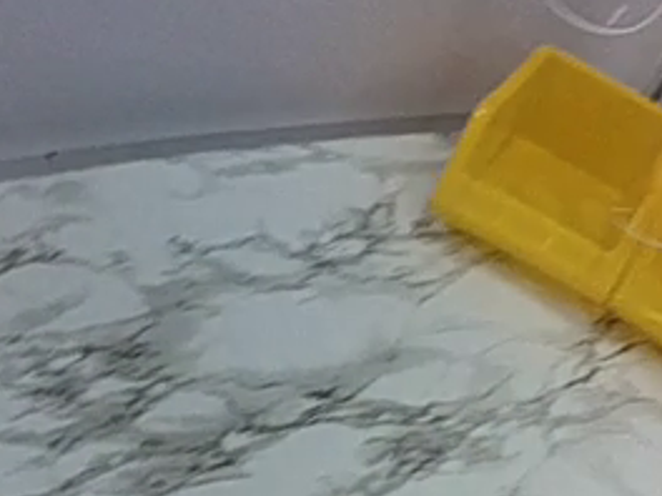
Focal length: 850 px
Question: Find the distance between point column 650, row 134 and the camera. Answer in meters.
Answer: 0.58 metres

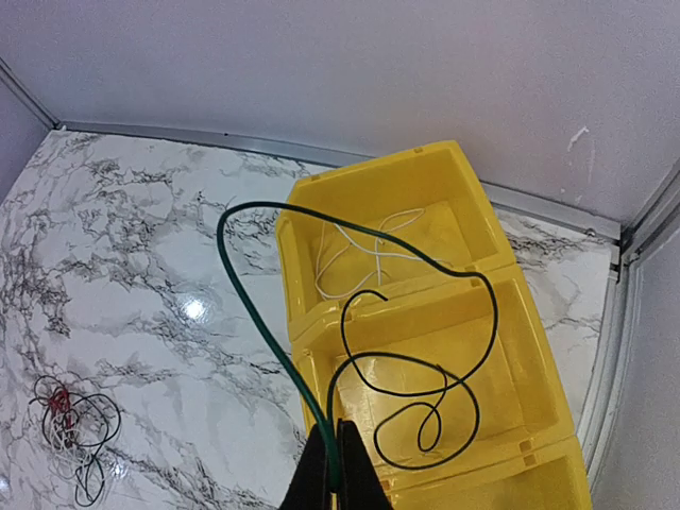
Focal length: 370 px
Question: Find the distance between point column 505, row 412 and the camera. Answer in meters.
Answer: 0.25 metres

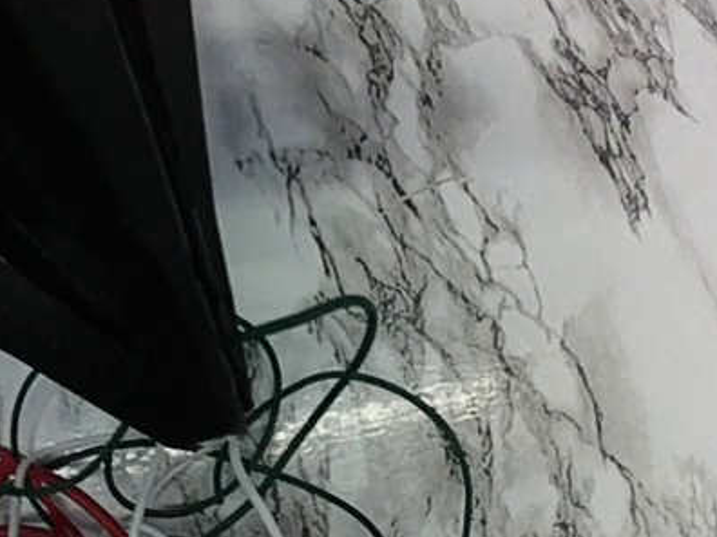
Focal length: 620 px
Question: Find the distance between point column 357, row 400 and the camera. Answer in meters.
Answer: 0.16 metres

